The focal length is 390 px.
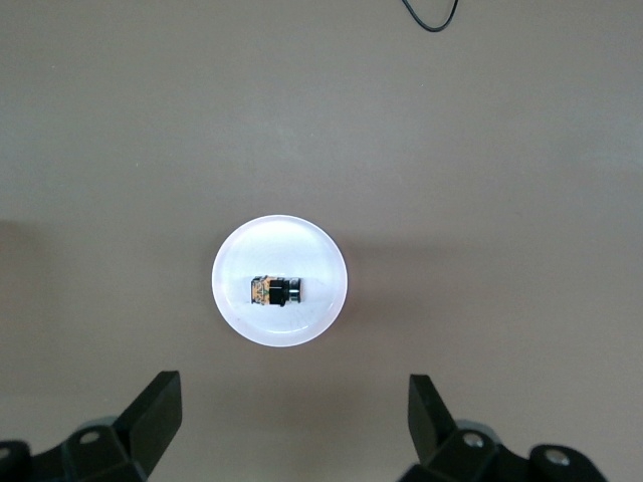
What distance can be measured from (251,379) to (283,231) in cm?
22.4

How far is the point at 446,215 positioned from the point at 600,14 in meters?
0.320

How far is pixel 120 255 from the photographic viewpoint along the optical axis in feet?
1.767

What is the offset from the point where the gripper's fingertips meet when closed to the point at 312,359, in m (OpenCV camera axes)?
(-0.005, 0.110, 0.399)

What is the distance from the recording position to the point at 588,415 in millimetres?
575

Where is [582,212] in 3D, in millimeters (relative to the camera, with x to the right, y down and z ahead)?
(357, -42, 533)

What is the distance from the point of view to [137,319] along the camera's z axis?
21.75 inches

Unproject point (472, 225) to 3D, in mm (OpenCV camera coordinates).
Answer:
(205, -24, 536)

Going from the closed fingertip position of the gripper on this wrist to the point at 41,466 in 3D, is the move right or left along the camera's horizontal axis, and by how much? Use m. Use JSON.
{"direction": "left", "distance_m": 0.063}

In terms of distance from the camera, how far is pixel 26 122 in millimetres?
511

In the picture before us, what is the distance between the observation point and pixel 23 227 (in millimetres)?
531

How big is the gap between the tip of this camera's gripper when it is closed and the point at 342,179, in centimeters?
39.1

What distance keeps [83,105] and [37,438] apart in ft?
1.614

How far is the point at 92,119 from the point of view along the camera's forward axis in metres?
0.511

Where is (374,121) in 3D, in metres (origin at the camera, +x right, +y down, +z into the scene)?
(0.067, -0.161, 0.514)

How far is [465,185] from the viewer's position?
52.7 centimetres

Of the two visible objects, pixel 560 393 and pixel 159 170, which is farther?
pixel 560 393

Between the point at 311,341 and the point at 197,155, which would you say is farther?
the point at 311,341

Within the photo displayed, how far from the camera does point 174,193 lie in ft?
1.728

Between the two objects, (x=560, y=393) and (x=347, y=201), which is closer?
(x=347, y=201)

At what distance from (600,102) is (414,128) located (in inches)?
9.85

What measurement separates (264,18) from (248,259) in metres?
0.315

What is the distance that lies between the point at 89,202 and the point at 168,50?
229mm

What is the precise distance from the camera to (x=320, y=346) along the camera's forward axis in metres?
0.560

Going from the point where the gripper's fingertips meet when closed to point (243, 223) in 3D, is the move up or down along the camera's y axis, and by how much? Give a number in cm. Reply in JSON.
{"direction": "up", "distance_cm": 8.6}
